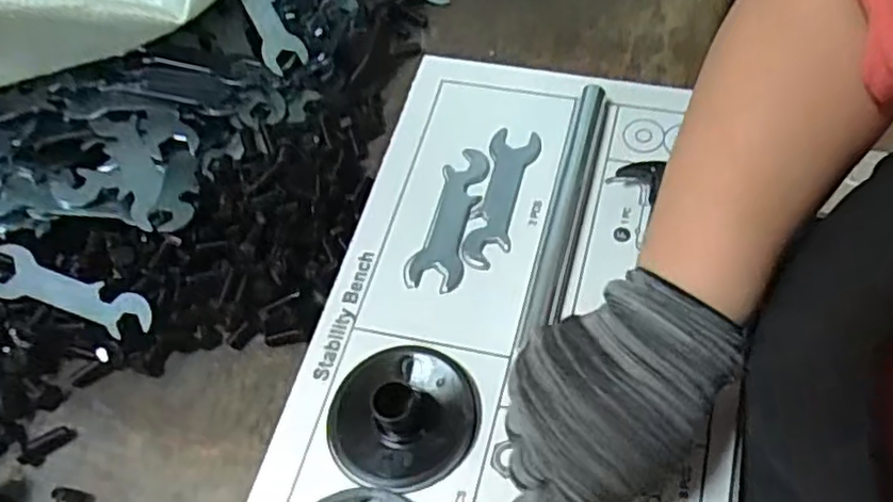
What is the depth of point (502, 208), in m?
0.41
